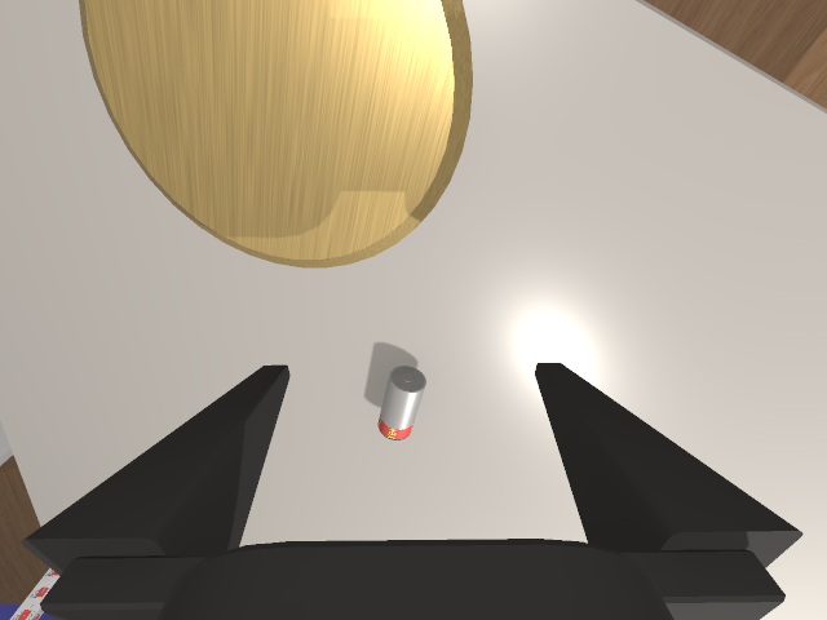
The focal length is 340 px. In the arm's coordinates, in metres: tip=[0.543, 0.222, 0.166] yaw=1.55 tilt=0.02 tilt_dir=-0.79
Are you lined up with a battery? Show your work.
Battery: pixel (401, 402)
Where the gripper would land: (414, 233)
Error right in the image ≈ -0.010 m
Error up in the image ≈ -0.107 m
Image right, in the arm's axes = (cos(yaw), sin(yaw)) = (cos(1.55), sin(1.55)) = (0.021, 1.000)
Image up, in the arm's axes = (-sin(yaw), cos(yaw)) = (-1.000, 0.021)
Move = error right × image right + error up × image up = -0.010 × (0.021, 1.000) + (-0.107) × (-1.000, 0.021) = (0.107, -0.012) m
Target = tip + move = (0.543, 0.222) + (0.107, -0.012) = (0.650, 0.210) m
Distance to move = √(0.107² + (-0.012)²) = 0.108 m
Lined up (within 0.02 m)? 0.108 ≥ 0.02, so no
